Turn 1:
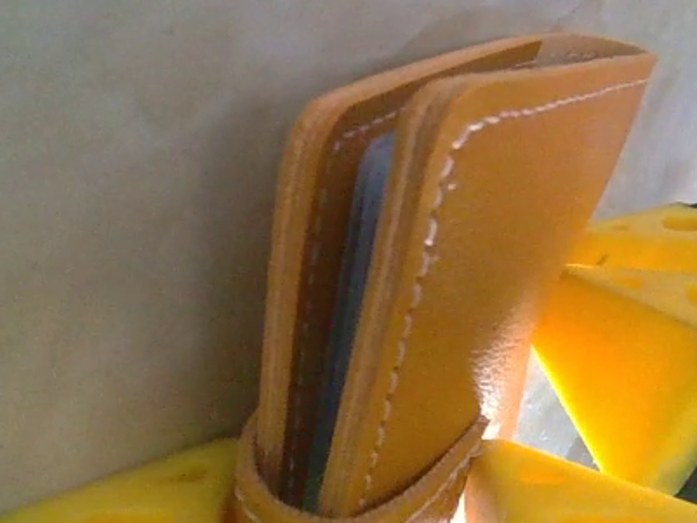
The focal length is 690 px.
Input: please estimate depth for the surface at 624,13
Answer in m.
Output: 0.121
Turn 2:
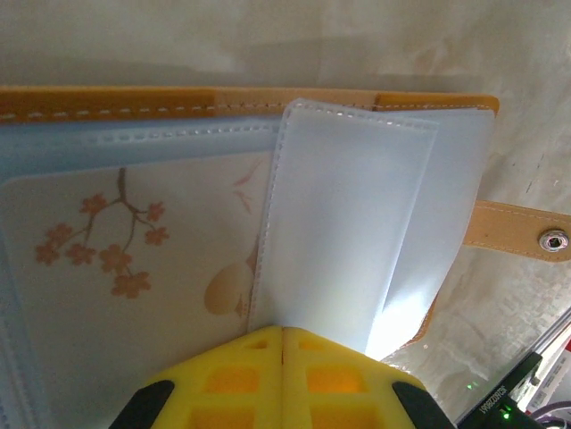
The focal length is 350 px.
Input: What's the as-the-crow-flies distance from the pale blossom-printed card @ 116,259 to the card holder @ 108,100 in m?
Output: 0.026
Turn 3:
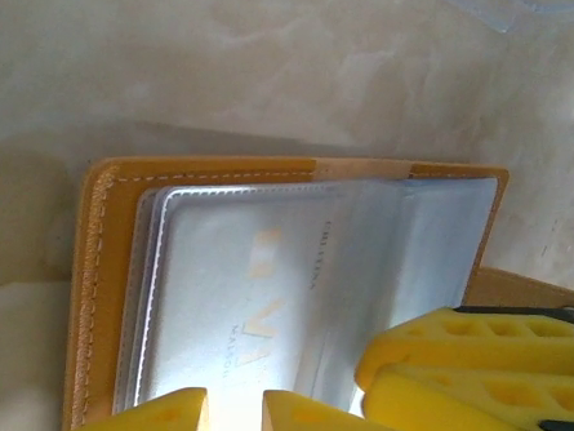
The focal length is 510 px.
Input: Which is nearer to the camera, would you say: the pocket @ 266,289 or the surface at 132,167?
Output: surface at 132,167
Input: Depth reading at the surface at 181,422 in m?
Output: 0.074
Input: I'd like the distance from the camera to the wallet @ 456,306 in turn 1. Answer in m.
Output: 0.070
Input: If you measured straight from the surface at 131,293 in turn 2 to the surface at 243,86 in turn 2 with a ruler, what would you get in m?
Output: 0.045
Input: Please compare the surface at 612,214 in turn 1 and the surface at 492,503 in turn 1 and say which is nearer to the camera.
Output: surface at 492,503 in turn 1
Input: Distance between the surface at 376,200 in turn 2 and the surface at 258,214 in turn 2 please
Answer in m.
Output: 0.035
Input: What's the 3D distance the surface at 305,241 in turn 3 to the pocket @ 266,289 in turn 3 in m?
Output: 0.015
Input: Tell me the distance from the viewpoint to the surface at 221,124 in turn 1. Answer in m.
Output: 0.067
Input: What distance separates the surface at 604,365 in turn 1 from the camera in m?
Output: 0.110
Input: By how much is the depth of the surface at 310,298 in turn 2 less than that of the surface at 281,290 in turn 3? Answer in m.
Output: 0.024
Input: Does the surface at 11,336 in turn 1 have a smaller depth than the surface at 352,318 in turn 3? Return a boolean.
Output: True
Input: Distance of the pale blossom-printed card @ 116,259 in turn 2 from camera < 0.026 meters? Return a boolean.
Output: False
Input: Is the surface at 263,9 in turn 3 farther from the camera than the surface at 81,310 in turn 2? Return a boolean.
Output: True
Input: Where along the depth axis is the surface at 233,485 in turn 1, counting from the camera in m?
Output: 0.078
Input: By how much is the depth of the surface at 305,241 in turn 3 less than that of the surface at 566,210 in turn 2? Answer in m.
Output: 0.125
